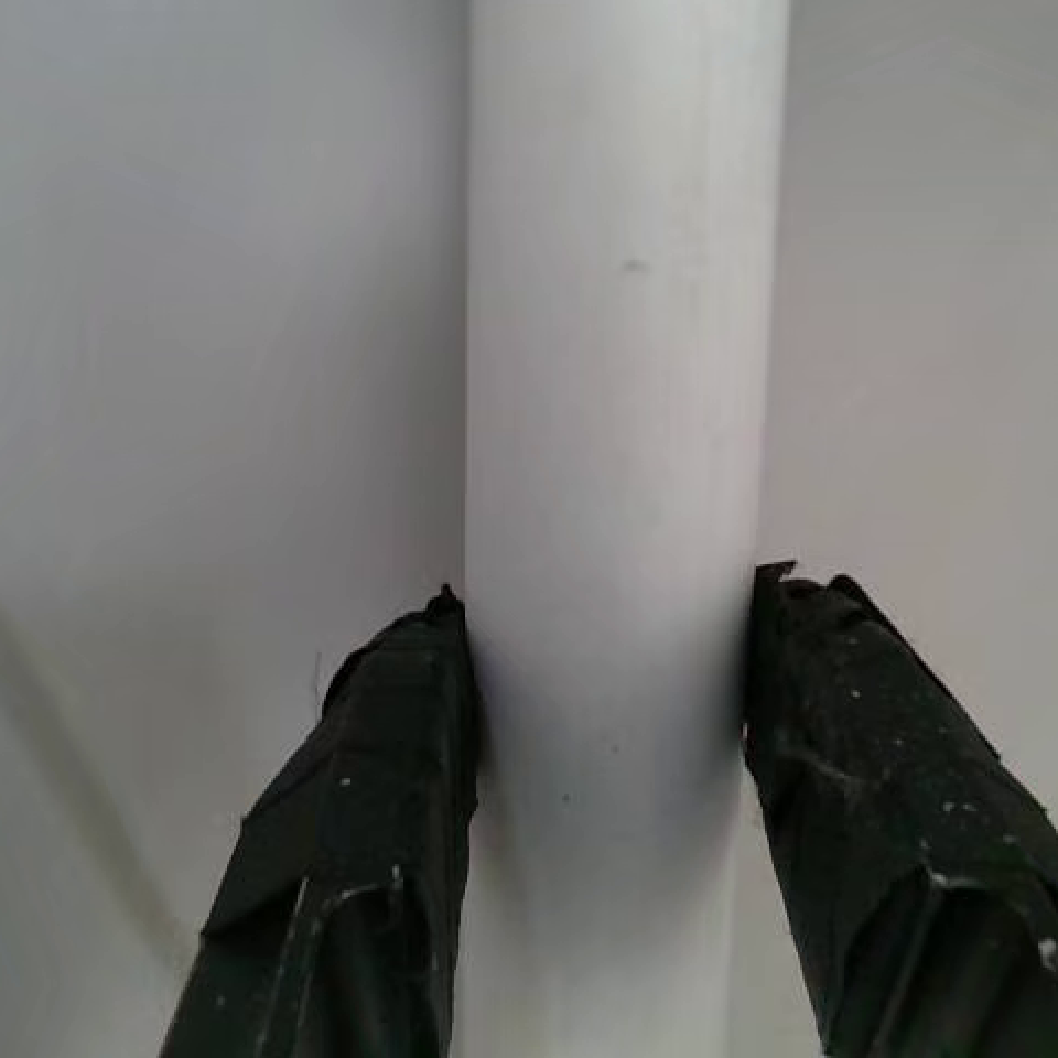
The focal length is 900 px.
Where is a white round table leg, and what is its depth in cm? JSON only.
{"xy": [627, 333], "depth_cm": 7.6}
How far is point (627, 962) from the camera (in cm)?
9.4
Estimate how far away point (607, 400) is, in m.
0.078
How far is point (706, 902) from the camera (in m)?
0.095
